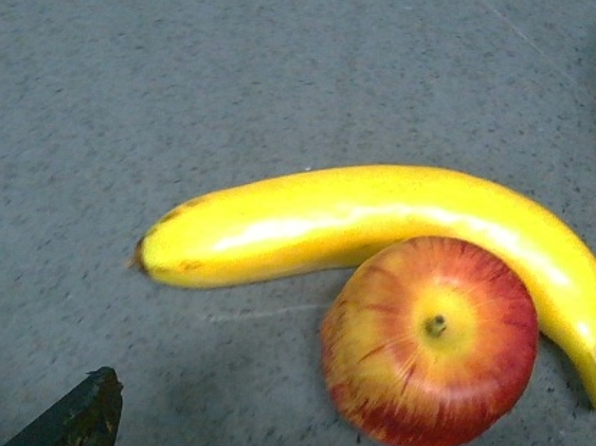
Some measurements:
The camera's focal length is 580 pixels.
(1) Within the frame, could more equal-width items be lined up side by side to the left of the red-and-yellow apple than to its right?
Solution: Yes.
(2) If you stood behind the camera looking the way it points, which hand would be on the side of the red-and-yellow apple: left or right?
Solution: Right.
